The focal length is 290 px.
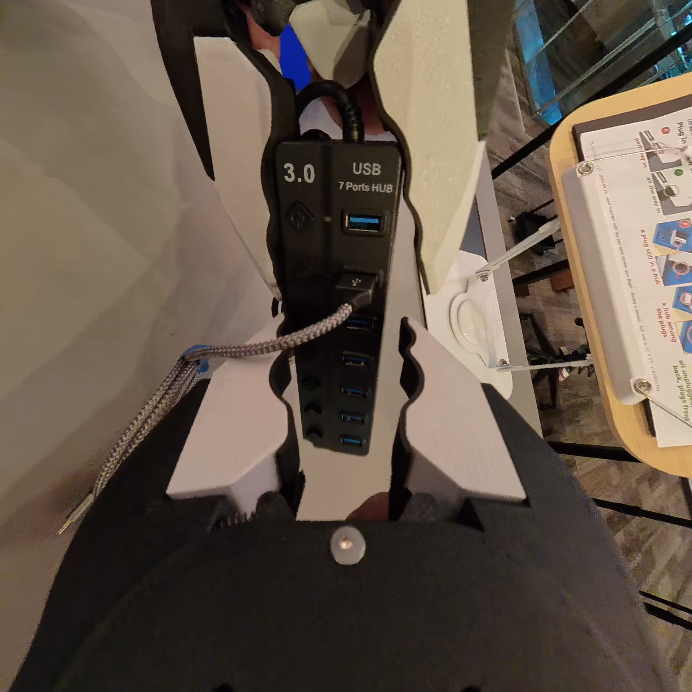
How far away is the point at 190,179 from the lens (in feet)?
0.83

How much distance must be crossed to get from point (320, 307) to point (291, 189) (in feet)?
0.15

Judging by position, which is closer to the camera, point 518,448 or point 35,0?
point 518,448

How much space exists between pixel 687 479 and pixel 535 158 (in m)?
3.67

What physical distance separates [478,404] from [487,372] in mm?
370

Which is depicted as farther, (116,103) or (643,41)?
(643,41)

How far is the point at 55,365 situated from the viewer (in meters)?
0.19

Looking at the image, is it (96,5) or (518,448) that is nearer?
(518,448)

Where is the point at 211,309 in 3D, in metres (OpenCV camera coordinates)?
(-0.113, -0.030, 0.243)

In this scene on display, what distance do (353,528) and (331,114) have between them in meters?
0.16

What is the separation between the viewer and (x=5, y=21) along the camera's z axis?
207mm

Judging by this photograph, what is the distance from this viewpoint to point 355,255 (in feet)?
0.38

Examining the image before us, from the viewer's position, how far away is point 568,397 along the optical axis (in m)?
2.17

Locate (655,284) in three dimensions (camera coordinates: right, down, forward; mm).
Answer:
(259, -52, 242)

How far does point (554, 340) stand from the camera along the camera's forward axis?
2222 millimetres

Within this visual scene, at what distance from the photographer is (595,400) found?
7.874 feet

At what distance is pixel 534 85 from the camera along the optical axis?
9.470ft
